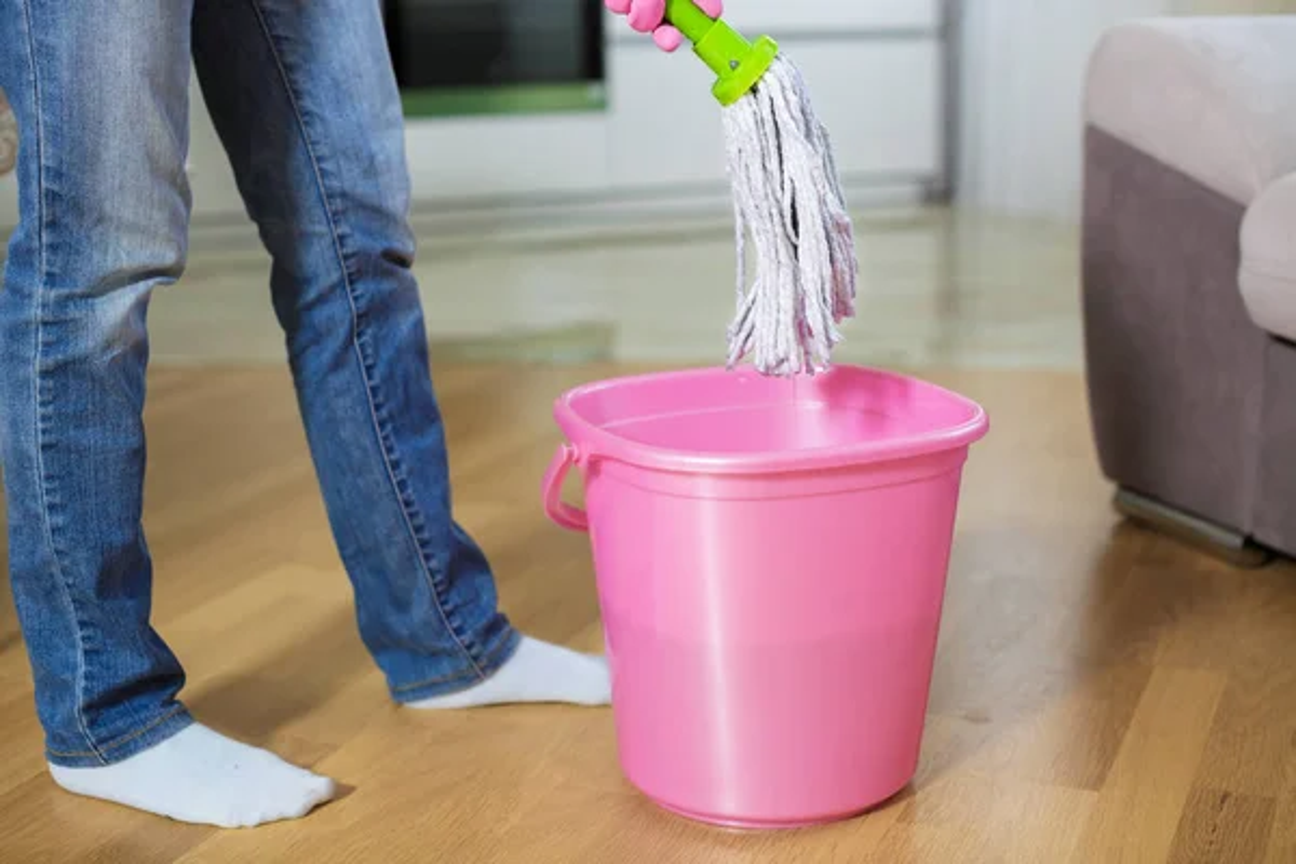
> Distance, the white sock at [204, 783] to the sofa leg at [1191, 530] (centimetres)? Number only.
98
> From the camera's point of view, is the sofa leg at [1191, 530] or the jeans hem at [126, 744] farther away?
sofa leg
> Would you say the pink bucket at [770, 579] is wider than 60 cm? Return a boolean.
False
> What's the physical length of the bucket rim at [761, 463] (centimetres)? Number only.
27
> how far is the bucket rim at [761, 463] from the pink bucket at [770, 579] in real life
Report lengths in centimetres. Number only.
9
